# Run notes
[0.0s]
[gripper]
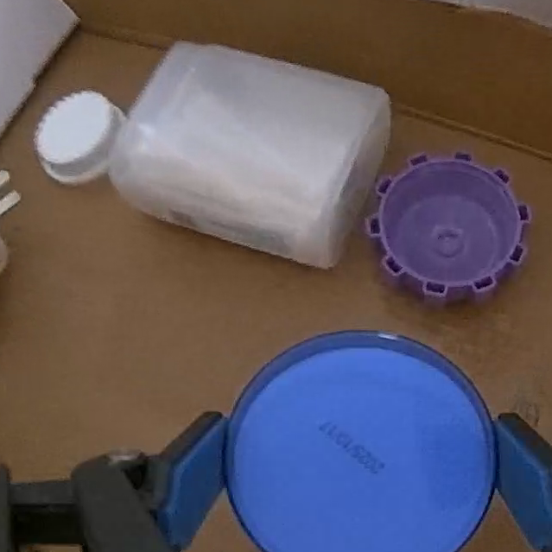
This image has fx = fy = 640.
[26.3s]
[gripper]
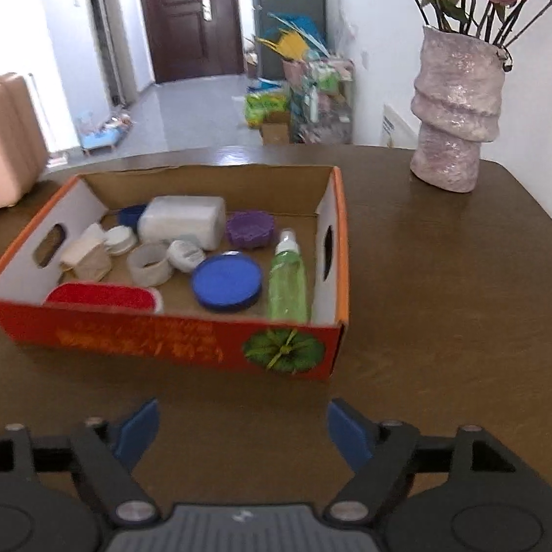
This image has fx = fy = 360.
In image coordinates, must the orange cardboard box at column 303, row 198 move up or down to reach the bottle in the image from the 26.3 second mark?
down

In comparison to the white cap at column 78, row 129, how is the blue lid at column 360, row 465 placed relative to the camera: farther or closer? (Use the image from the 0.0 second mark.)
closer

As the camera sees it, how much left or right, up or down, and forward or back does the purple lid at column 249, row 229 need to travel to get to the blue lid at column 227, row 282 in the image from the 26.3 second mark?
21 mm left / 60 mm down / 38 mm back

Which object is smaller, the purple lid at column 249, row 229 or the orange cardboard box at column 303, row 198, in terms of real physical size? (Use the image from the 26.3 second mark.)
the purple lid

